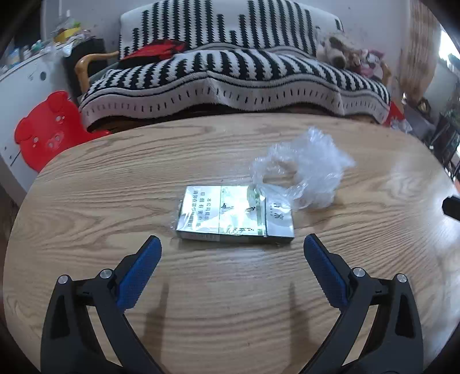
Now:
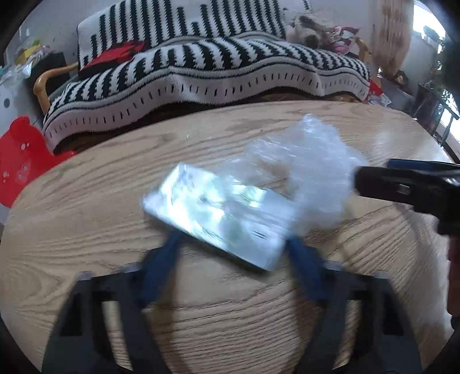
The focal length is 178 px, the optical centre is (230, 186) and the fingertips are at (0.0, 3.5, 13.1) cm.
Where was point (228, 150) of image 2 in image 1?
[254, 143]
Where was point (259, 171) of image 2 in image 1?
[275, 167]
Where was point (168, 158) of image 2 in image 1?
[209, 143]
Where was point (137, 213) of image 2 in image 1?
[182, 175]
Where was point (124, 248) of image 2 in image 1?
[169, 196]
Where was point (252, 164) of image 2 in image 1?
[271, 161]
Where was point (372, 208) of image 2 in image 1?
[359, 200]
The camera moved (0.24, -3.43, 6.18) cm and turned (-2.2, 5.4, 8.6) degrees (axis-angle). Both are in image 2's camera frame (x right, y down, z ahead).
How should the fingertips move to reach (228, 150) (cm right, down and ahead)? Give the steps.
Match in image 1: (254, 143)
Lens distortion: small
Corrected for the turn = (254, 143) rotated by (2.2, -5.4, -8.6) degrees = (230, 134)
Parallax in y = 134 - 150 = -16 px
Pixels from centre = 134 - 186 = -52 px
Depth = (focal length * move down - pixels from centre * move ahead) / parallax = (178 * (-3.43) - (-52) * 6.18) / (-16) = (-610.54 - (-321.36)) / (-16) = -289.18 / (-16) = 18.1 cm
Right of the camera = (x - centre x) * depth / focal length = (228 - 230) * 18.1 / 178 = -0.2 cm
Down from the camera = (y - centre y) * depth / focal length = (150 - 186) * 18.1 / 178 = -3.7 cm
From the fingertips = (right, down, depth) - fingertips = (-0.2, -3.7, 18.1) - (0.0, 3.5, 13.1) = (-0.2, -7.2, 5.0) cm
Is that point where the fingertips would close? no
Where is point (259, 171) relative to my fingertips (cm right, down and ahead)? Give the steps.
Match in image 1: (275, 167)
Lens distortion: too large to triangulate
Depth by eye ~ 16.4 cm
Right of the camera = (x - centre x) * depth / focal length = (259 - 230) * 16.4 / 178 = 2.7 cm
Down from the camera = (y - centre y) * depth / focal length = (171 - 186) * 16.4 / 178 = -1.4 cm
From the fingertips = (right, down, depth) - fingertips = (2.7, -1.4, 16.4) - (0.0, 3.5, 13.1) = (2.7, -4.9, 3.3) cm
Is that point where the fingertips would close? no
